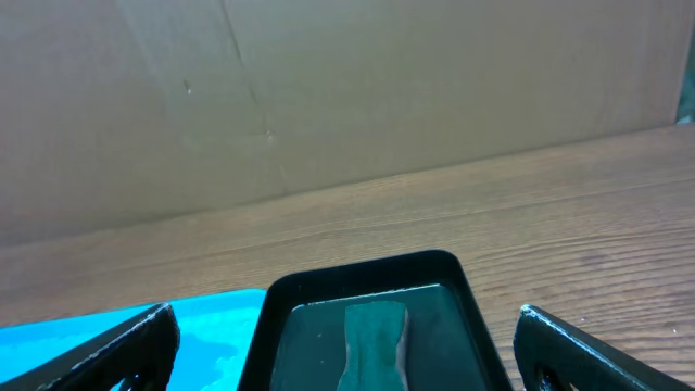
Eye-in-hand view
- By how much should the gripper move forward to bring its tips level with the black tray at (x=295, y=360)? Round it. Reply in plain English.
- Looks like 15 centimeters.
- Give the vertical distance between the gripper's pointing direction and the black tray in the hand-mounted camera view. Round it. Reply in plain English.
- Move 19 centimeters down.
- Determine how far the end effector tips are from the green-faced yellow sponge. Round it. Reply in plain English.
- Looks like 22 centimeters.
- Tell me whether the black tray is left or right of the end effector. Reply in plain English.
- Left, judging by the image.
